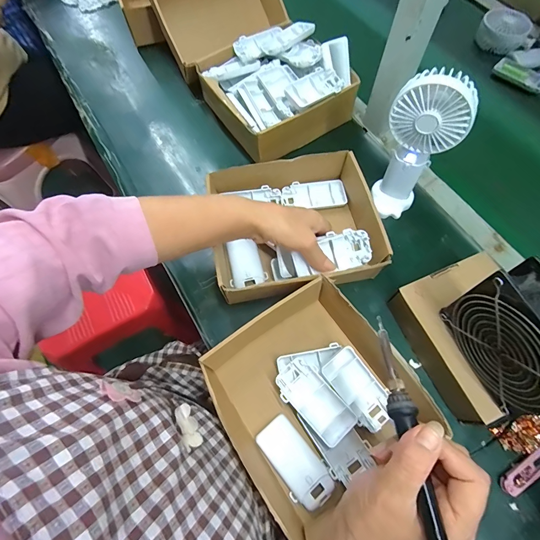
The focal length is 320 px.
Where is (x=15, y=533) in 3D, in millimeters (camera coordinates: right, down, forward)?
(-130, 134, 163)

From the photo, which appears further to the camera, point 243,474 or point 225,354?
point 225,354

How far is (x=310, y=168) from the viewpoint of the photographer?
47.4 cm

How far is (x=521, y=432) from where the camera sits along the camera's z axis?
36.6 centimetres

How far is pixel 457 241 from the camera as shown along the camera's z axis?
46.5cm

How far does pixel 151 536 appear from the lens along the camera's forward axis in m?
0.22

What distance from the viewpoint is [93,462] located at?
0.711ft

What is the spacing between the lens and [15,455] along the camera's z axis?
0.19m

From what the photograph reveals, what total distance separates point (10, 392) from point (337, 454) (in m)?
0.31

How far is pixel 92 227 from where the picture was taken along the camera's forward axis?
32.1cm

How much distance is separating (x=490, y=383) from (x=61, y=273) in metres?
0.44

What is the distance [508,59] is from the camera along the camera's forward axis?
0.62 metres

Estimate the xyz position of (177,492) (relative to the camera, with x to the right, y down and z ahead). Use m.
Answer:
(-0.072, 0.174, 0.250)

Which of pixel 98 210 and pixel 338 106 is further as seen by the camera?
pixel 338 106

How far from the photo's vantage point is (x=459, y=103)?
0.34 meters

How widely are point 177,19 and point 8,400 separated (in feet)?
2.45

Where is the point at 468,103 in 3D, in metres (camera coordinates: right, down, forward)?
(0.206, -0.173, 0.333)

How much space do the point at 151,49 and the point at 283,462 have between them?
778 mm

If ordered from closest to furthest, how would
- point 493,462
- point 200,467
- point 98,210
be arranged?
1. point 200,467
2. point 98,210
3. point 493,462

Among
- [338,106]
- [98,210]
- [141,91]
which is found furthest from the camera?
[141,91]

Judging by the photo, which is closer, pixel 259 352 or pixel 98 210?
pixel 98 210

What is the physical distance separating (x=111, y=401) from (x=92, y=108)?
58.7 cm

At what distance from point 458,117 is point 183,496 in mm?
448
